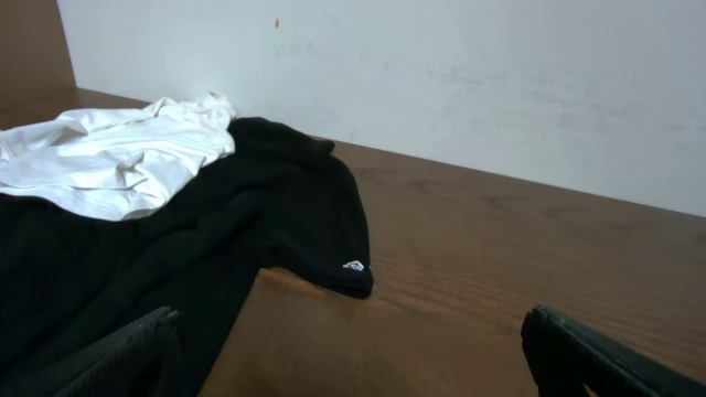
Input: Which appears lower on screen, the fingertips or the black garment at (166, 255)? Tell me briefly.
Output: In the shot, the fingertips appear lower than the black garment at (166, 255).
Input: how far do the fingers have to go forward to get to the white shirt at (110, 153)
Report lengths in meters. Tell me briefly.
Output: Roughly 0.290 m.
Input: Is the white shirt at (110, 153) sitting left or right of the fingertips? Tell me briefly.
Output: Left, as far as I can tell.
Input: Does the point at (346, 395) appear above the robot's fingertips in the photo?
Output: No.
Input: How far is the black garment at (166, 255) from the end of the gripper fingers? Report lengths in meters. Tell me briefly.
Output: Close to 0.262 m.
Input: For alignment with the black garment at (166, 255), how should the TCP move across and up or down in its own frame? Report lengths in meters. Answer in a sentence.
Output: You'd move 0.161 m to the left and 0.104 m down.
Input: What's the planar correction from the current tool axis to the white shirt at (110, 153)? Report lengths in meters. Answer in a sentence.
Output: Aligning the claw with the white shirt at (110, 153) in the gripper frame takes 0.261 m to the left and 0.051 m down.
